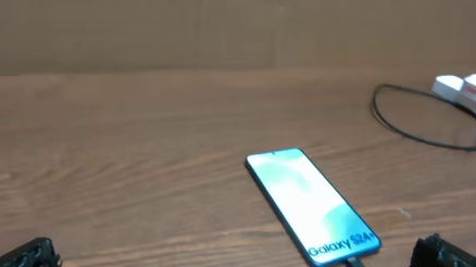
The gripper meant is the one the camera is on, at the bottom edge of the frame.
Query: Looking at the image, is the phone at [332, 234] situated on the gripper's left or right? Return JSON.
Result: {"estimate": "right"}
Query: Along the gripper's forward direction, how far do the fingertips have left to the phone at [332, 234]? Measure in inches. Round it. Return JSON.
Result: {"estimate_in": 7}
